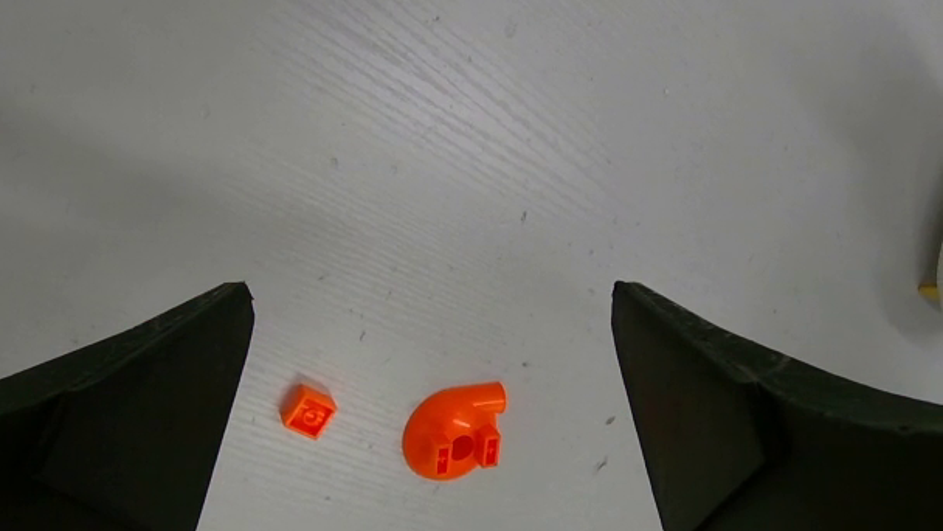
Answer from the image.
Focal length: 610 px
In a copy of this image mirrored left-to-right, is the small curved orange lego at pixel [452, 437] to the left or right of the square orange lego at pixel [307, 410]?
Answer:
Left
If the small curved orange lego at pixel [452, 437] stays put and the square orange lego at pixel [307, 410] is nudged sideways toward it, is the square orange lego at pixel [307, 410] nudged right or left?
Answer:
Right
